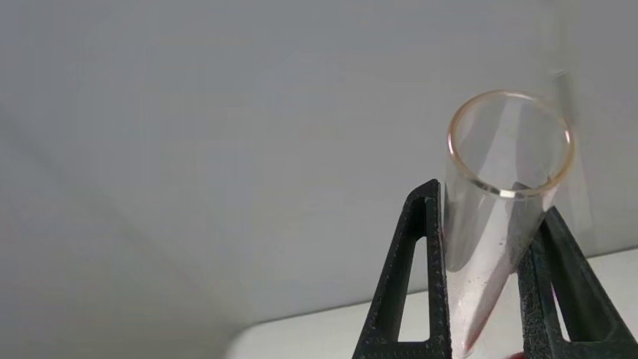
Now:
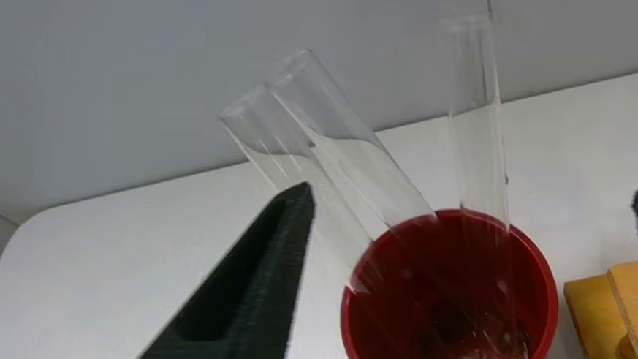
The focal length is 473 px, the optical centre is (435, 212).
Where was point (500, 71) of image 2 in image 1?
[591, 234]
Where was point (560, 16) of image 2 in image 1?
[635, 198]
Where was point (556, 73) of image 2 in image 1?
[637, 234]
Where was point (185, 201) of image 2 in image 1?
[351, 325]
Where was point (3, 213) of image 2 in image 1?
[227, 327]
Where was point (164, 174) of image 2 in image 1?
[337, 304]
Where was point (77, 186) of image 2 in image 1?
[278, 310]
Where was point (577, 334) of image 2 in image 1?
out of view
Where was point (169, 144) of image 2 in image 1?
[345, 284]
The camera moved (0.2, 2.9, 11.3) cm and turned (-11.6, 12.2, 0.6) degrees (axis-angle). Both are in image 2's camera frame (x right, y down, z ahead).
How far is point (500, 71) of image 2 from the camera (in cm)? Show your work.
In image 1: (591, 234)
Lens distortion: small
Corrected for the turn = (591, 234) rotated by (11.6, -12.2, -0.6) degrees = (486, 137)
Disparity in y = 137 - 71 = 66 px
Pixels from centre = 137 - 212 = -75 px
Depth = (focal length * move down - pixels from centre * move ahead) / disparity = (473 * 2.9 - (-75) * 11.3) / 66 = (1371.7 - (-847.5)) / 66 = 2219.2 / 66 = 33.6 cm
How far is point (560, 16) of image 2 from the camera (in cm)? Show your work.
In image 1: (635, 198)
Lens distortion: small
Corrected for the turn = (635, 198) rotated by (11.6, -12.2, -0.6) degrees = (527, 102)
Disparity in y = 102 - 16 = 86 px
Pixels from centre = 102 - 212 = -110 px
Depth = (focal length * move down - pixels from centre * move ahead) / disparity = (473 * 2.9 - (-110) * 11.3) / 86 = (1371.7 - (-1243)) / 86 = 2614.7 / 86 = 30.4 cm
